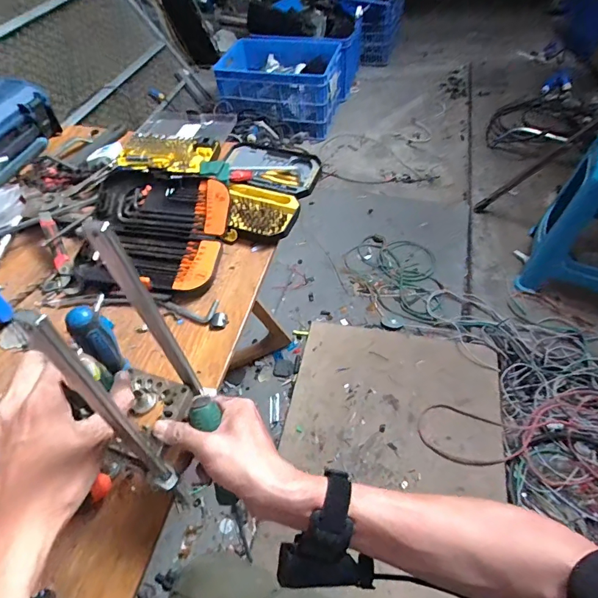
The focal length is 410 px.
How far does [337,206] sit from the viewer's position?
197.2 cm

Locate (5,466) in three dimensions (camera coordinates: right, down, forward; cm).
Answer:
(-19.6, 11.2, 27.4)

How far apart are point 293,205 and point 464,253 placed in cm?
119.2

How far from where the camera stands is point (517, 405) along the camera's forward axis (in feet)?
4.030

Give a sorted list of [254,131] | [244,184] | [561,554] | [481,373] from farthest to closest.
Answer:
[254,131], [481,373], [244,184], [561,554]

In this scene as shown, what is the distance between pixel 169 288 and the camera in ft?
1.980

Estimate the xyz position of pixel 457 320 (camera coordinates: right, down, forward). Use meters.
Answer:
(0.568, 0.075, 1.468)

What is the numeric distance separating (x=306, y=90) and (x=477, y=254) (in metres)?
1.354

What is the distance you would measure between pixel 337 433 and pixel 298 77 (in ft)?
6.429

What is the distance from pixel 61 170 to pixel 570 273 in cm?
142.9

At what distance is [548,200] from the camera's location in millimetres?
1930

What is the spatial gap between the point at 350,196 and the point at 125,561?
6.163 feet

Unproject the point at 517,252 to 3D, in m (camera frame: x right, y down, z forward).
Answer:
(0.865, -0.183, 1.624)

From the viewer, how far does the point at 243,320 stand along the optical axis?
585mm

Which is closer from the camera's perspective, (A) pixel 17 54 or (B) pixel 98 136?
(B) pixel 98 136

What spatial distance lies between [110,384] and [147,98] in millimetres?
2257

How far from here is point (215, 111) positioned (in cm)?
231.2

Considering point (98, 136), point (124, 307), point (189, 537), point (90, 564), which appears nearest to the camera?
point (90, 564)

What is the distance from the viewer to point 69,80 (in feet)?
6.112

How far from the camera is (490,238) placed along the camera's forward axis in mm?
1677

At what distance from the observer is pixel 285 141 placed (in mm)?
2350

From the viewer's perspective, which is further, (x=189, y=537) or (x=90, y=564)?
(x=189, y=537)

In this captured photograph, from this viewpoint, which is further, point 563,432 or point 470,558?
point 563,432
